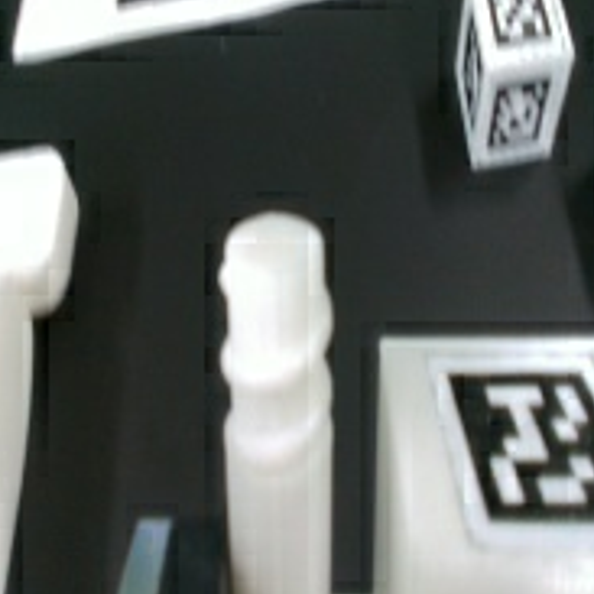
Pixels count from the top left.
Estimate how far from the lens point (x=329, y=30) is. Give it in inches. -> 9.4 inches.
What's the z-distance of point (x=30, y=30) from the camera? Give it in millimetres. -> 261 millimetres.
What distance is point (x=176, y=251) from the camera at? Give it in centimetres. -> 20.9 centimetres.
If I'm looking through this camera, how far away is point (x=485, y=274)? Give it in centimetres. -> 19.2 centimetres.
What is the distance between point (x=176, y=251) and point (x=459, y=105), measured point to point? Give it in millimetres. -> 123 millimetres.
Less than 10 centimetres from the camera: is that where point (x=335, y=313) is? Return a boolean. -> False
